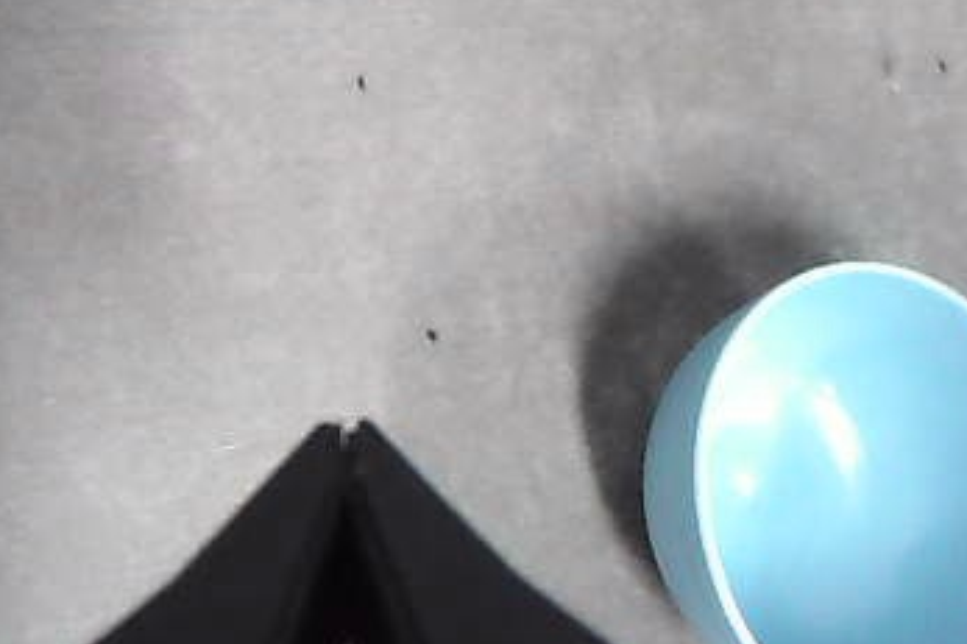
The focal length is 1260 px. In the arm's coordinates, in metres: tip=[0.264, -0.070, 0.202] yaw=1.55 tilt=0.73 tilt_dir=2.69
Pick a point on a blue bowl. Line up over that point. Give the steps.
Blue bowl: pixel (865, 511)
Going straight down, the gripper lands at: (68, 561)
Offset right in the picture ≈ 0.229 m
Offset up in the picture ≈ 0.014 m
Picture right, in the arm's axes = (cos(yaw), sin(yaw)) = (cos(1.55), sin(1.55)) = (0.021, 1.000)
Picture up, in the arm's axes = (-sin(yaw), cos(yaw)) = (-1.000, 0.021)
Move = offset right * picture right + offset up * picture up = 0.229 * (0.021, 1.000) + 0.014 * (-1.000, 0.021) = (-0.009, 0.229) m
Goal = tip + move = (0.264, -0.070) + (-0.009, 0.229) = (0.255, 0.159) m
Distance to move = sqrt((-0.009)^2 + 0.229^2) = 0.229 m
Lined up already (within 0.02 m)? 0.229 >= 0.02, so no
